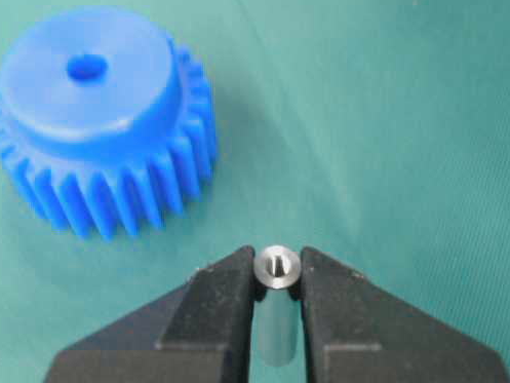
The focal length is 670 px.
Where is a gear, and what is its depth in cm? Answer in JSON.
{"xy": [102, 122], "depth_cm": 21.7}
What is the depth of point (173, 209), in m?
0.245
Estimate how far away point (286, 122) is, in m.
0.273
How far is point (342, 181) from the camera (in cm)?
25.7
